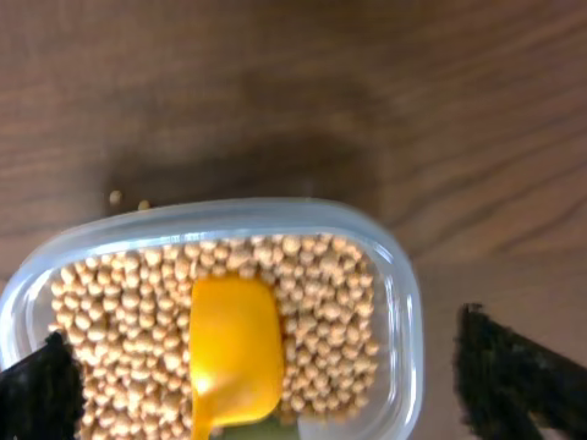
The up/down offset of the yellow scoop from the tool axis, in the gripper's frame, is 4.5 centimetres down.
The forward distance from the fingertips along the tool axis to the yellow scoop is 4.4 centimetres.
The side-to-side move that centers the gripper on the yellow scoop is 0.7 centimetres left.
